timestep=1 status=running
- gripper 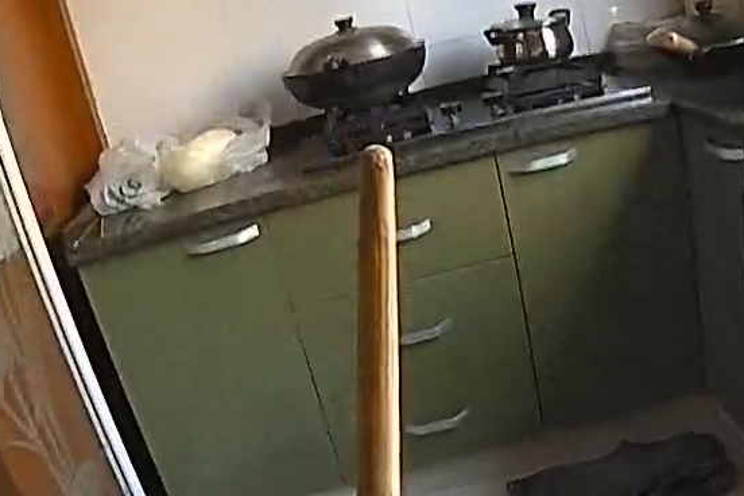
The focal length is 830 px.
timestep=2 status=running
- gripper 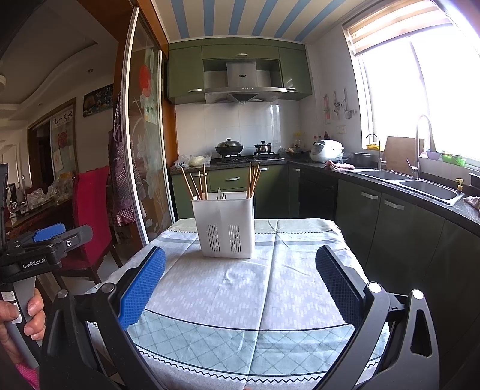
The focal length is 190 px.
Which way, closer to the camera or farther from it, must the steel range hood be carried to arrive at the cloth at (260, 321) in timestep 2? closer
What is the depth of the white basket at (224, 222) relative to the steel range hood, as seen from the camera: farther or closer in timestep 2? closer
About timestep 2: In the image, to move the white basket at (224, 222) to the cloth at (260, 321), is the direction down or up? down
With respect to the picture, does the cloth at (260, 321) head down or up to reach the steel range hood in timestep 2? up
